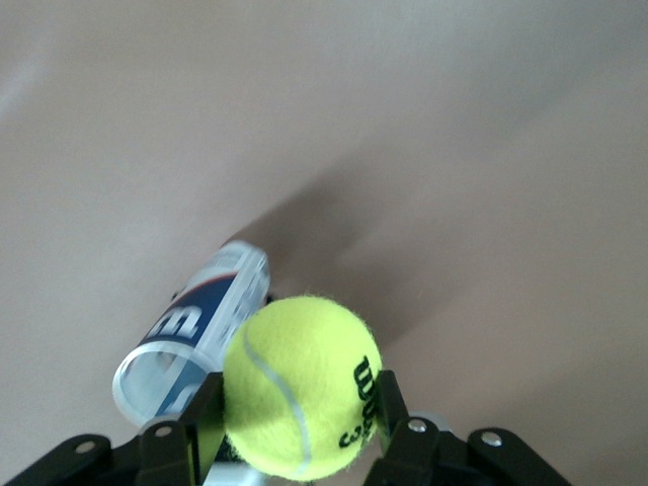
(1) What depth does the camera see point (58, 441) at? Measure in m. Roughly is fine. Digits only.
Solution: 0.54
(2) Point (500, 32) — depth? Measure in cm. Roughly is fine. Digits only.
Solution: 36
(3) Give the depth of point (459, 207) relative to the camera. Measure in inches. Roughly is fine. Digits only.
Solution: 16
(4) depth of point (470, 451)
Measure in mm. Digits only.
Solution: 104
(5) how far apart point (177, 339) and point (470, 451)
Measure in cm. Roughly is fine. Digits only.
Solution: 20
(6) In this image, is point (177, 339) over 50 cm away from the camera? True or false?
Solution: false
